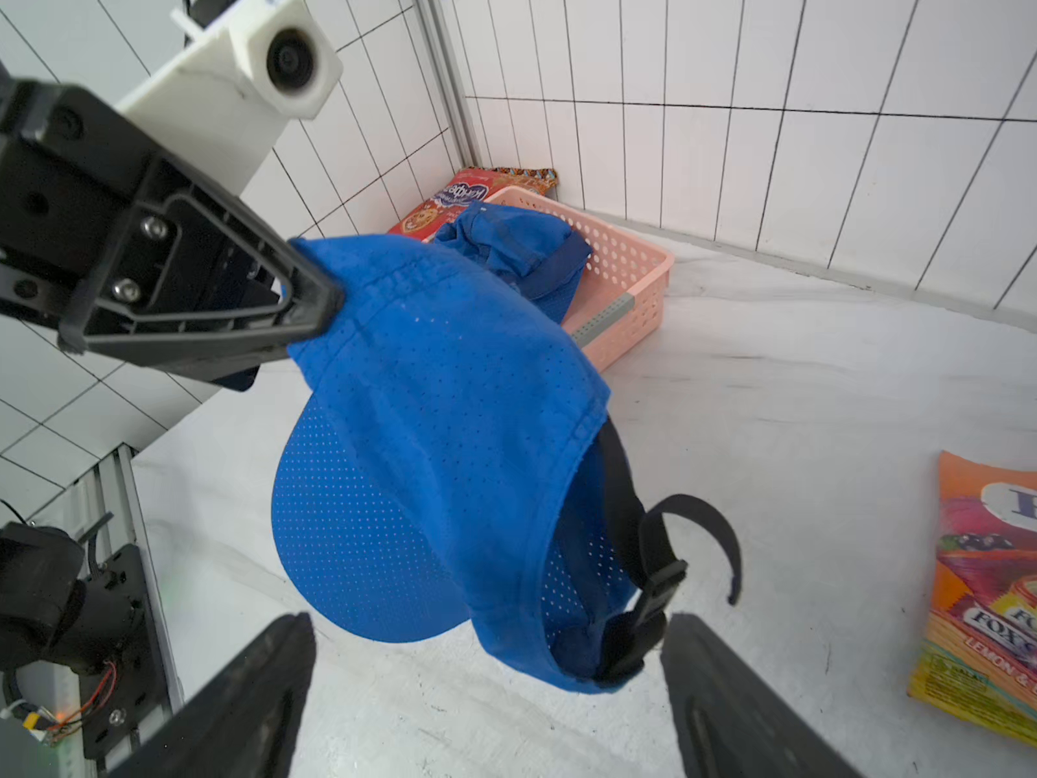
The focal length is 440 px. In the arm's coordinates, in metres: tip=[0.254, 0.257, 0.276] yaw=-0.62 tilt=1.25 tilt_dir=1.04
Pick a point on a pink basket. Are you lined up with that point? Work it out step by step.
Pink basket: at (614, 317)
Going straight down, the gripper lands at: (593, 776)
Gap right in the picture: about 0.076 m
Gap up in the picture: about 0.298 m
Picture right, in the arm's axes = (cos(yaw), sin(yaw)) = (cos(-0.62), sin(-0.62)) = (0.814, -0.581)
Picture up, in the arm's axes = (-sin(yaw), cos(yaw)) = (0.581, 0.814)
Move = gap right * picture right + gap up * picture up = 0.076 * (0.814, -0.581) + 0.298 * (0.581, 0.814) = (0.235, 0.198) m
Goal = tip + move = (0.254, 0.257) + (0.235, 0.198) = (0.489, 0.455) m
Distance to move = sqrt(0.235^2 + 0.198^2) = 0.307 m
Lined up (within 0.02 m)? 0.307 >= 0.02, so no
